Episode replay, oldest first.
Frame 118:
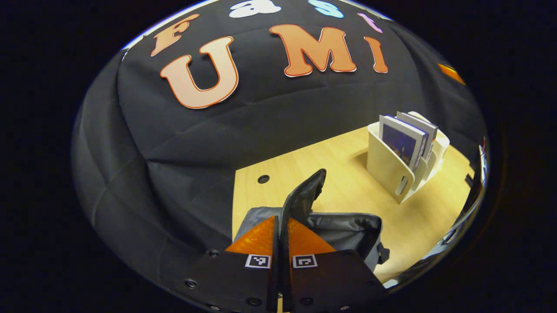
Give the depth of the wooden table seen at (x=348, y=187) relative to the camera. 45.0 cm
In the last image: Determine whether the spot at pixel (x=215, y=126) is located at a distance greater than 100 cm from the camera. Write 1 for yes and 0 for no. 0
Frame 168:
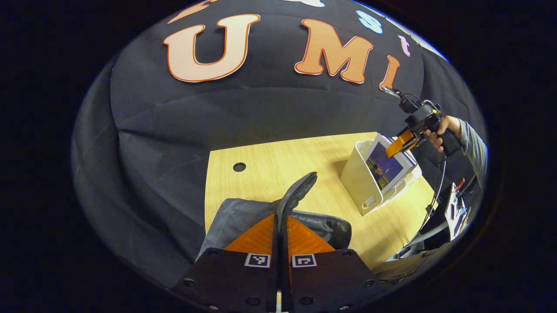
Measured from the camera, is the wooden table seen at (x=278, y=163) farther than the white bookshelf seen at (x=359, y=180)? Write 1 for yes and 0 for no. 1
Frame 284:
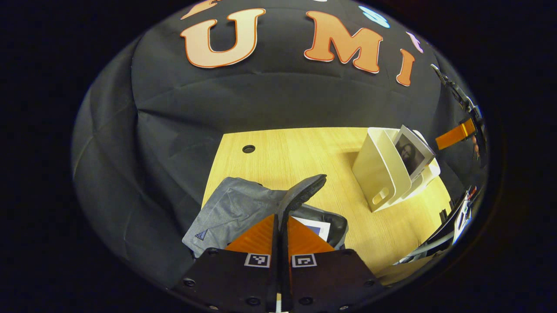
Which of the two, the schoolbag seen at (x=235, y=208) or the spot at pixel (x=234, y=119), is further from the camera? the spot at pixel (x=234, y=119)
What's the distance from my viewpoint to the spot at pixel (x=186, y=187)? 78.3 cm
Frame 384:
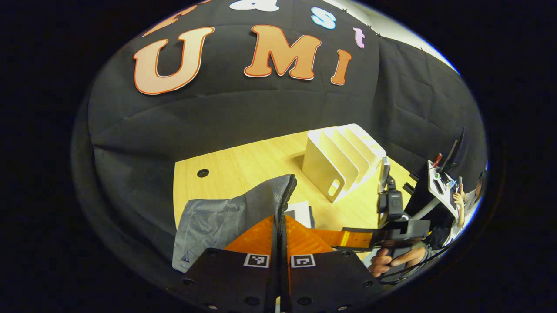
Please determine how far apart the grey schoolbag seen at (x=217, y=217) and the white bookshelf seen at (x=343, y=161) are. 47.0 cm
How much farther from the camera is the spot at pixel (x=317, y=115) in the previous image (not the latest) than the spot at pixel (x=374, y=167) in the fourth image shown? 15.6 cm
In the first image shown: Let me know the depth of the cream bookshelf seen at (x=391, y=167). 31.8 cm
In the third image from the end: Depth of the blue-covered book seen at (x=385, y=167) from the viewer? 35.1 cm
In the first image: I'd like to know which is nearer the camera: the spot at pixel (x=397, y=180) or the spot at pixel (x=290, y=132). the spot at pixel (x=397, y=180)
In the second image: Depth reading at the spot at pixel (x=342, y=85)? 51.3 cm
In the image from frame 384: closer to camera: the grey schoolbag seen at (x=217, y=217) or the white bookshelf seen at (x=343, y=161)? the grey schoolbag
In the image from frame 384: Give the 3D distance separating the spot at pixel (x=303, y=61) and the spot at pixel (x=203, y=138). 65.6 cm
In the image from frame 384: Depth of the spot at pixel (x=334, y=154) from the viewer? 49.4 cm
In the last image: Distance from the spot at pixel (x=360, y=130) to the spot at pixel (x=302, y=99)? 37.2 cm
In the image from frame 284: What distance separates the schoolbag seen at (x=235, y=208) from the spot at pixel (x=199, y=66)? 59.8 cm
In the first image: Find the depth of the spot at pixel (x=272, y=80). 47.5 cm
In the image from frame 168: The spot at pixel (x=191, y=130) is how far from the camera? 51.5 cm
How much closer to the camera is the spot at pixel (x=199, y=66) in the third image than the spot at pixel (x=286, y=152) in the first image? 38.3 cm
